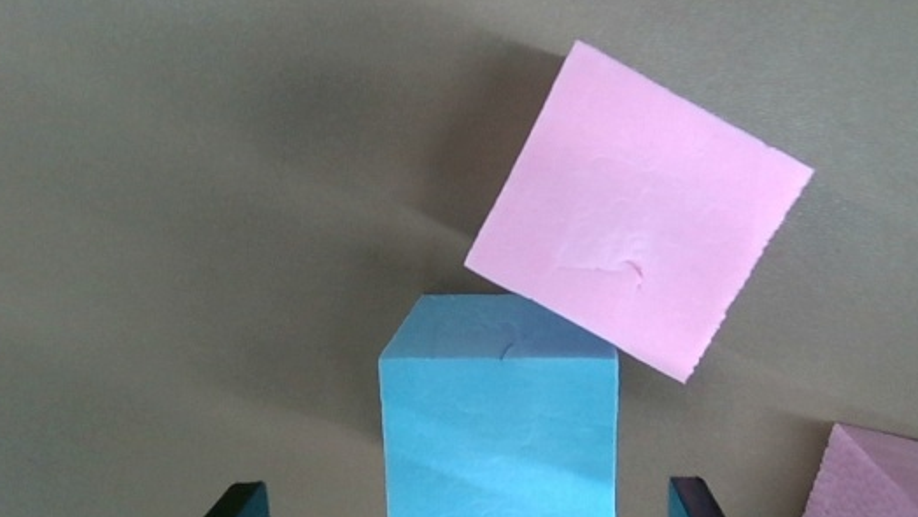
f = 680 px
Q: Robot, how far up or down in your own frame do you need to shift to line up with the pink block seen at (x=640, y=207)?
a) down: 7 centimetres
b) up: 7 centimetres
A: b)
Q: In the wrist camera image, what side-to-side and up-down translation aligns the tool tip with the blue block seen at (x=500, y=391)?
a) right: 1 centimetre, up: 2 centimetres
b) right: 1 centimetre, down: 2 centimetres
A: a)
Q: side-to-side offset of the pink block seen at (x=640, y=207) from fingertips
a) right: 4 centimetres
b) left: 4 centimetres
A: a)
